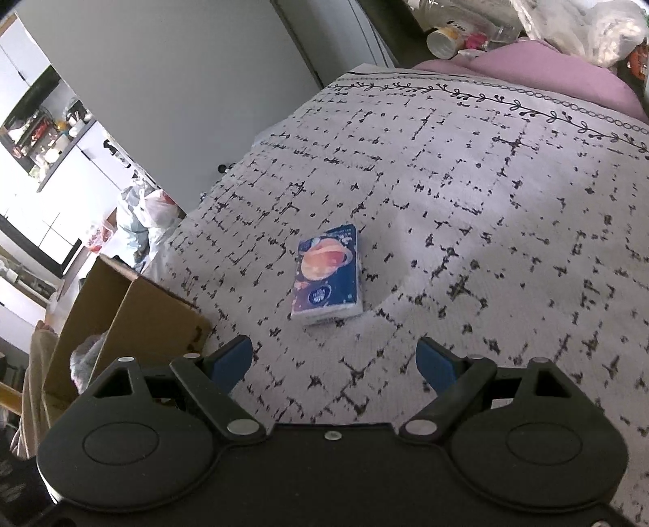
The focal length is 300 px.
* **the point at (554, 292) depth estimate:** 0.15 metres
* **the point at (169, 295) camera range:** 0.23 metres
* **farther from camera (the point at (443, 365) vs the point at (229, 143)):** the point at (229, 143)
